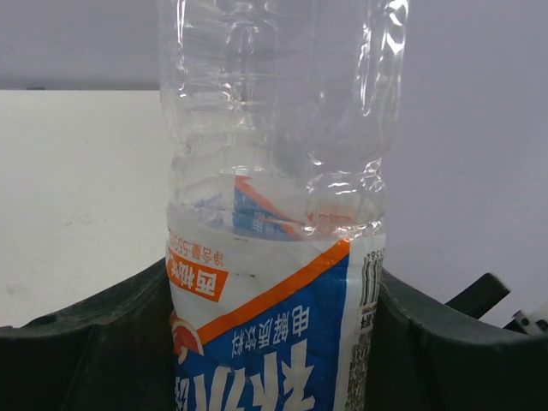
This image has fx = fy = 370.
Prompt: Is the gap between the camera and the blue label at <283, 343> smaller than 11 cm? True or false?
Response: true

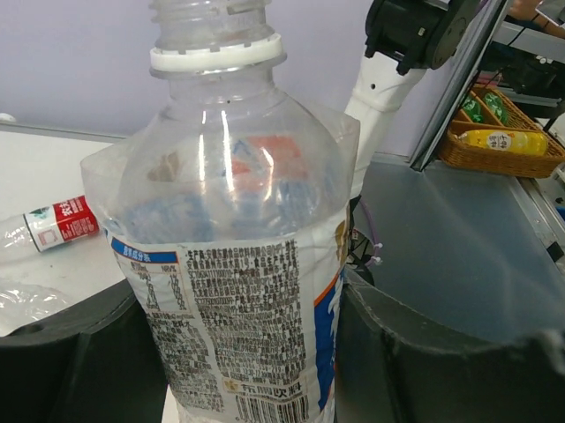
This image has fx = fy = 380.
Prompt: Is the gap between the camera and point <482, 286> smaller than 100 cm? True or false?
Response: true

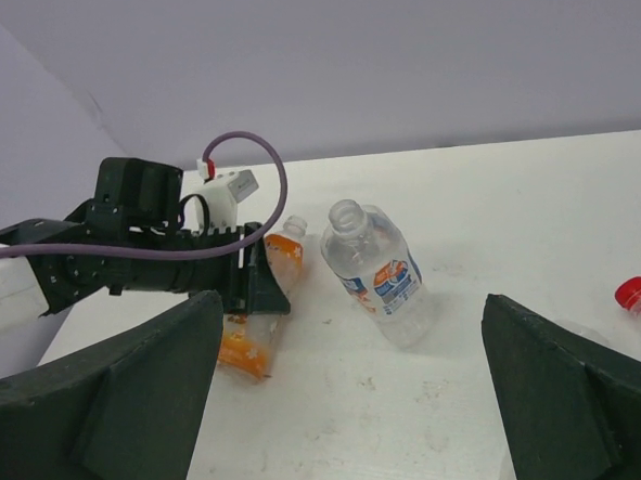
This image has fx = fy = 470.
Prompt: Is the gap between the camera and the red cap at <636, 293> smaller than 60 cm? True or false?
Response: true

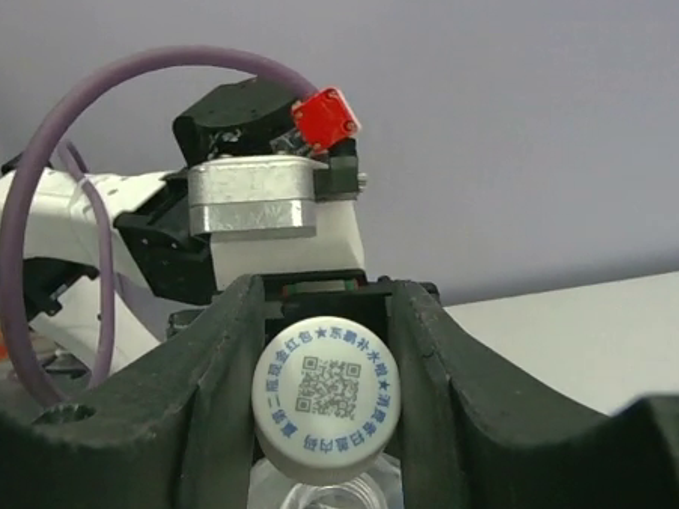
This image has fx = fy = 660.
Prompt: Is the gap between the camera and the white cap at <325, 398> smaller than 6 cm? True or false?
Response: false

